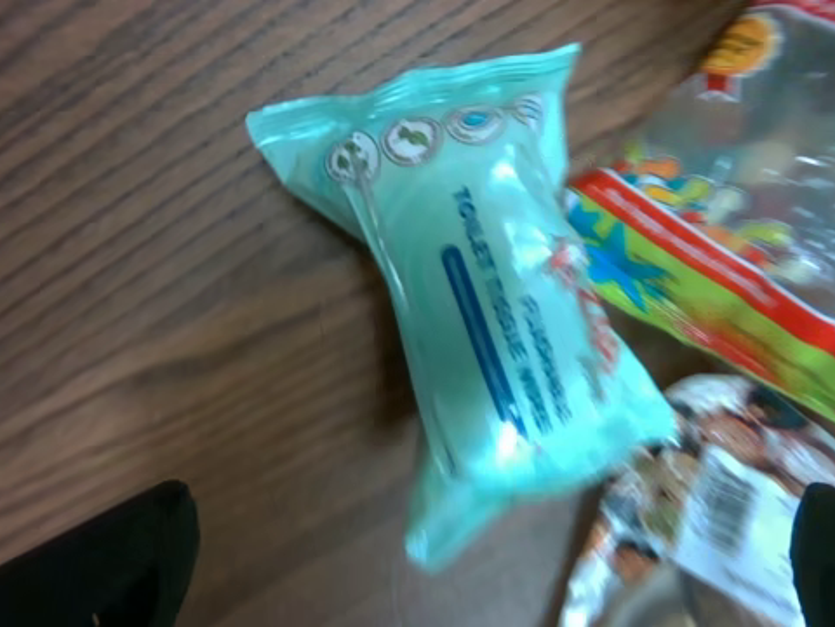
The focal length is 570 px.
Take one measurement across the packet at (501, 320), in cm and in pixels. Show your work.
True span ≈ 11.3 cm
Opposite edges: (408, 74), (565, 490)
Apparent span = sqrt((565 - 408)^2 + (490 - 74)^2) = 445 px
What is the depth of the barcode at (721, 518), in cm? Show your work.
True span ≈ 2.2 cm
Opposite edges: (715, 545), (732, 474)
Apparent span = sqrt((732 - 715)^2 + (545 - 474)^2) = 73 px
Distance = focal length * true span / apparent span = 570 * 2.2 / 73 = 17.2 cm
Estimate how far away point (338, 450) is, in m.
0.173
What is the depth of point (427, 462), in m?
0.135
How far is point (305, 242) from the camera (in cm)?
16.8
